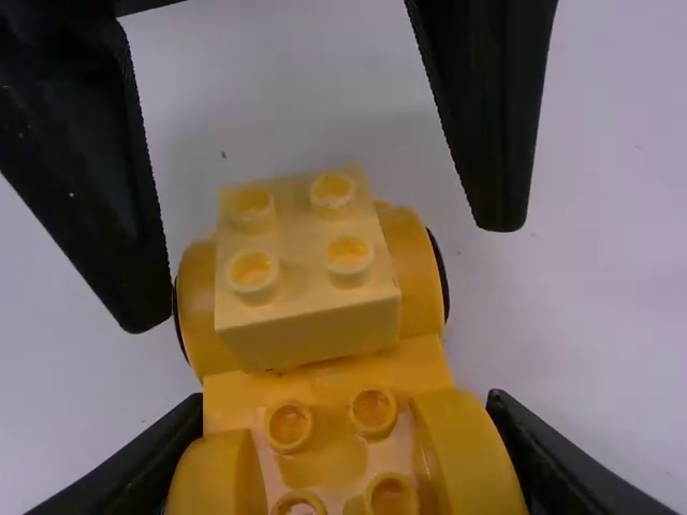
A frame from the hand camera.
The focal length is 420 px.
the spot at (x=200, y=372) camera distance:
8.9 centimeters
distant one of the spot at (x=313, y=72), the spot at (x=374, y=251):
The spot at (x=313, y=72)
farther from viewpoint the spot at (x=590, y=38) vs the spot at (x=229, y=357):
The spot at (x=590, y=38)
